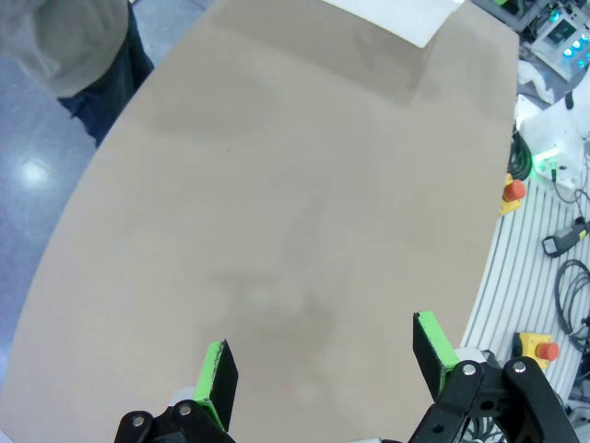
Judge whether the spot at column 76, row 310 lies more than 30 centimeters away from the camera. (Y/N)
Y
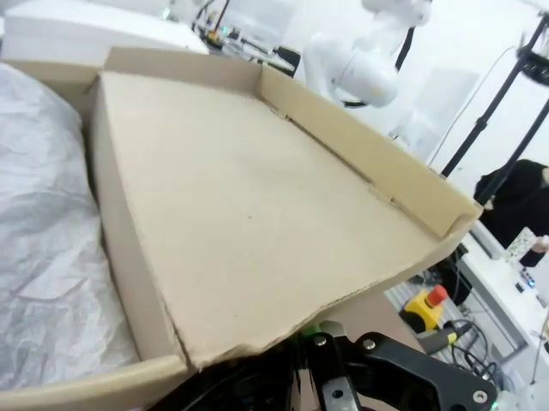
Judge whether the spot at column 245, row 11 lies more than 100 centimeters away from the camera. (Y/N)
Y
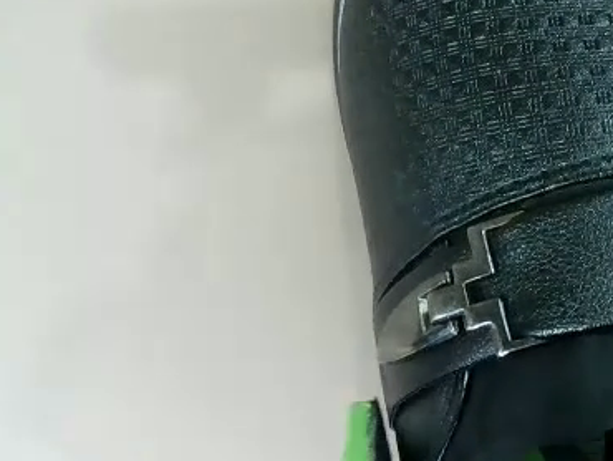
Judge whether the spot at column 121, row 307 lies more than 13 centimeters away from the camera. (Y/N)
Y
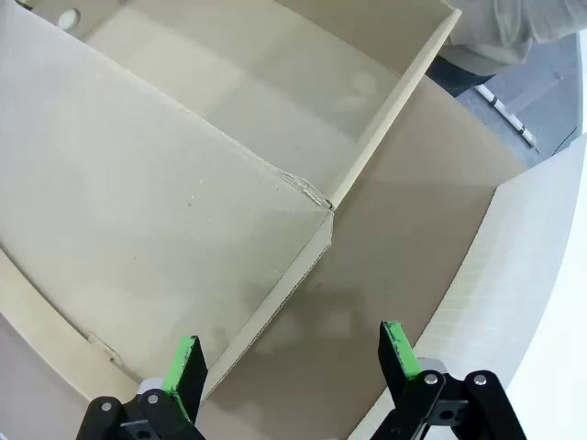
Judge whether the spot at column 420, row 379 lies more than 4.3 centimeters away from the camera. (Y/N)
Y
